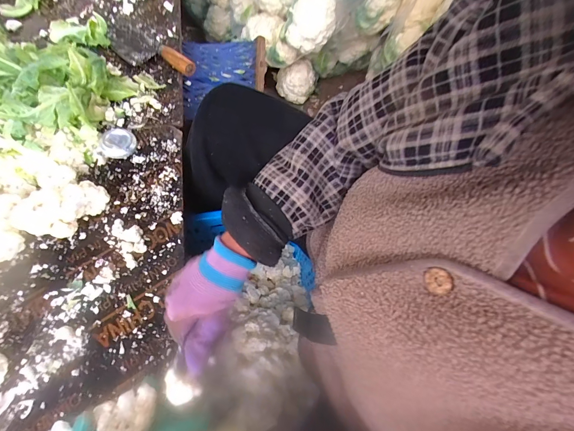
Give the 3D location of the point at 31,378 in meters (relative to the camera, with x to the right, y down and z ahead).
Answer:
(-0.363, 0.232, 0.401)

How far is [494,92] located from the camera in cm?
18.9

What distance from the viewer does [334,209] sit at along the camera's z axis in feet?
1.298

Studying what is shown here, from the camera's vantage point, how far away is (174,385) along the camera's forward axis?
0.308 m

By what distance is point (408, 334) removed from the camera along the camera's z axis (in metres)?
0.207

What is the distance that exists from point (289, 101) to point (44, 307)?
3.170 feet

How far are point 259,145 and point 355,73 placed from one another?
90.6 cm

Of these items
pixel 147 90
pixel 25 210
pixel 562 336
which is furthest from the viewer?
pixel 147 90

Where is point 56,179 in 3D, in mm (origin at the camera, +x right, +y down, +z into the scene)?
(-403, -62, 493)

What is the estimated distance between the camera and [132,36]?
28.31 inches

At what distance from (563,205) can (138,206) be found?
0.540 meters

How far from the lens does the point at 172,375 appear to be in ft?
1.022

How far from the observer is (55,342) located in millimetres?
421

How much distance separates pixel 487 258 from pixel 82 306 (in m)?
0.519

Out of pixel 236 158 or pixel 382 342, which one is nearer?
pixel 382 342

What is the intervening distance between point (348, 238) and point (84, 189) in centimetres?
43.1

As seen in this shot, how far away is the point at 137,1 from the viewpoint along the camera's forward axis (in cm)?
79.2

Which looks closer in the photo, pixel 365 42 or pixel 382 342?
pixel 382 342

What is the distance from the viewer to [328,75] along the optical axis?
1.158 meters

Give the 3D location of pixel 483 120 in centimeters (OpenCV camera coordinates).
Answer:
(11.5, -5.6, 18.2)

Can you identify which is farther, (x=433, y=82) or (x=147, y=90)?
(x=147, y=90)

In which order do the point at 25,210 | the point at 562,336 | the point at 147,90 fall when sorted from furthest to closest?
the point at 147,90, the point at 25,210, the point at 562,336

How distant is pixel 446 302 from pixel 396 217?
0.225 ft
